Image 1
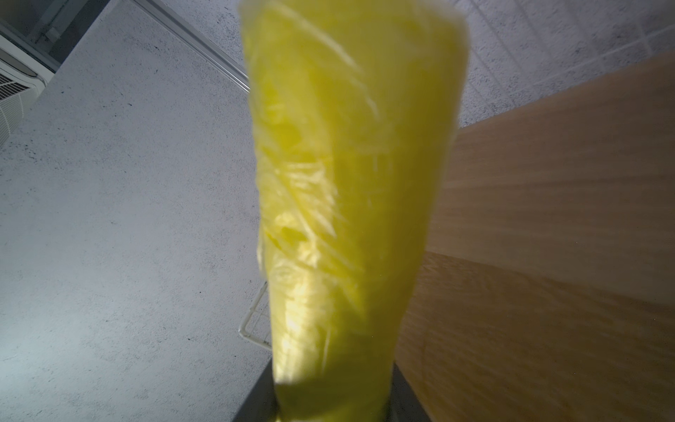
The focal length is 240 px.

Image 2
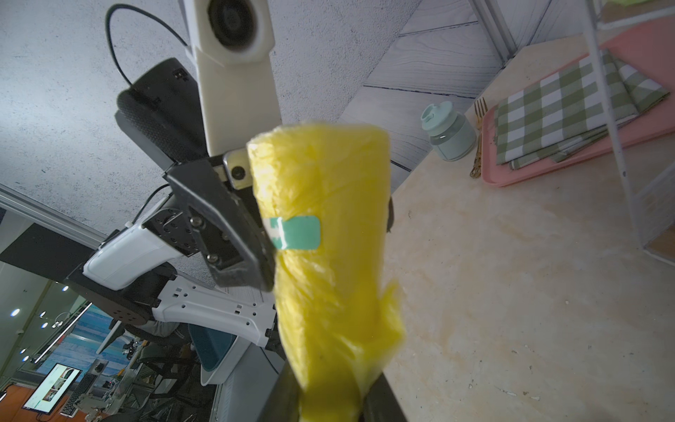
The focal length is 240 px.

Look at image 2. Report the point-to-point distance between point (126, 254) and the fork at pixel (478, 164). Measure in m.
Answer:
roughly 0.592 metres
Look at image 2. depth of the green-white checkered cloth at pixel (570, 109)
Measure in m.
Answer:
The camera is 0.358 metres from the green-white checkered cloth at pixel (570, 109).
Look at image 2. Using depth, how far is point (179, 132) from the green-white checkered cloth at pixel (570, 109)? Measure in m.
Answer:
They're about 0.517 metres apart.
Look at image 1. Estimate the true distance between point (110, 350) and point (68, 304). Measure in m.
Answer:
My estimate is 0.126 metres.
